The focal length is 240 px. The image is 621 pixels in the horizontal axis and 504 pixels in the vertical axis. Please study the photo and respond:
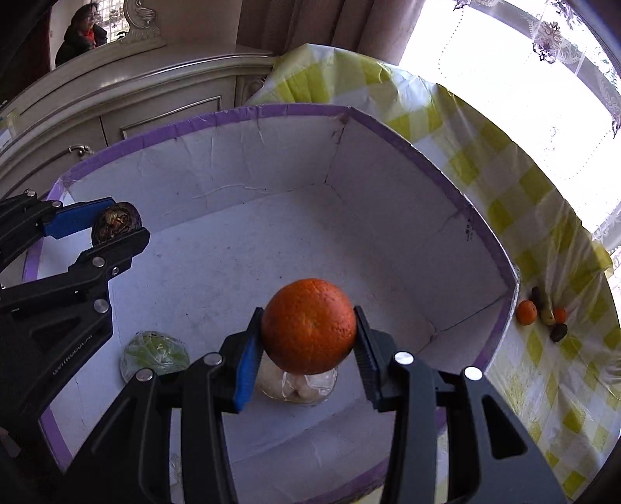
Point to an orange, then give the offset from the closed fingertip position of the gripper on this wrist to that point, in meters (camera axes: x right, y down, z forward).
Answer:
[309, 325], offset (-0.001, -0.009, -0.038)

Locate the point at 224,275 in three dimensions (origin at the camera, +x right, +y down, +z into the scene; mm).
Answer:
(-81, 19, 219)

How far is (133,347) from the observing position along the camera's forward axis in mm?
138

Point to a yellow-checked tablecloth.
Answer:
(543, 217)

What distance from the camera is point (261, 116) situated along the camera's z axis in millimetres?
194

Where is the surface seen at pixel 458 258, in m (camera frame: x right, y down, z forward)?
(0.136, 0.002, 0.189)

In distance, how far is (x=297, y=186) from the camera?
0.29 metres

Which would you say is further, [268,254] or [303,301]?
[268,254]

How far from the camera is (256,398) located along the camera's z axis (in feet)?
0.55

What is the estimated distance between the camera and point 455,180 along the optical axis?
0.33m

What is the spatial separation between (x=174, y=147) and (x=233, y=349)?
180mm

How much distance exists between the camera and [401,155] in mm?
208

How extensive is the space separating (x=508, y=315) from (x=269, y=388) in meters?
0.17

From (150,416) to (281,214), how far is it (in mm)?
244

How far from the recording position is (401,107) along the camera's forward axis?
266 millimetres

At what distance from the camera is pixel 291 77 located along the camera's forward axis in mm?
192

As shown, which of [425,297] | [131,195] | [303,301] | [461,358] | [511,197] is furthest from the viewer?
[511,197]

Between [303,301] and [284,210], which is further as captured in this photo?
[284,210]

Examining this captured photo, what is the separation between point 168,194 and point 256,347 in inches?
7.44
